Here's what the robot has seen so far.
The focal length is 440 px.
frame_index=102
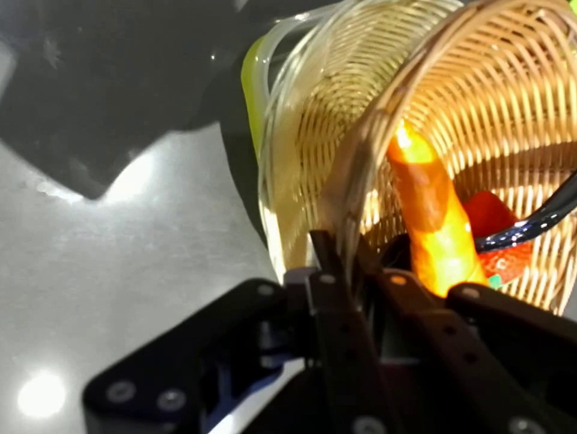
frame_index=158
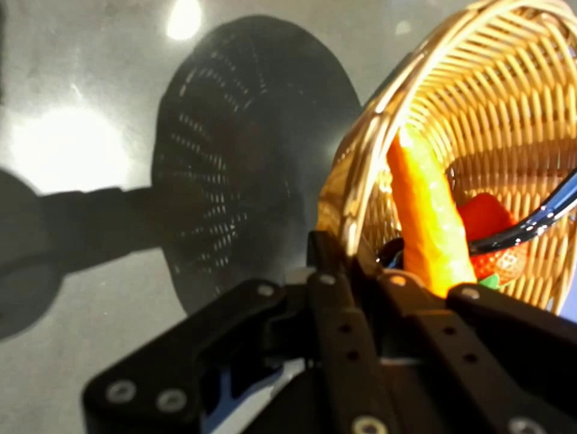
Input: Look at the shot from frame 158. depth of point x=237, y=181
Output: Somewhere near 27.0 centimeters.
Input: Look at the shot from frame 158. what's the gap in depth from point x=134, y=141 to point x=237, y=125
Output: It's 3.5 centimeters farther away.
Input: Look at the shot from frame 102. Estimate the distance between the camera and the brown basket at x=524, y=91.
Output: It's about 20.2 centimeters away.
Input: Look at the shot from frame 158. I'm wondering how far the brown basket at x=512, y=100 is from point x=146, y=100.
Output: Around 17.7 centimeters.
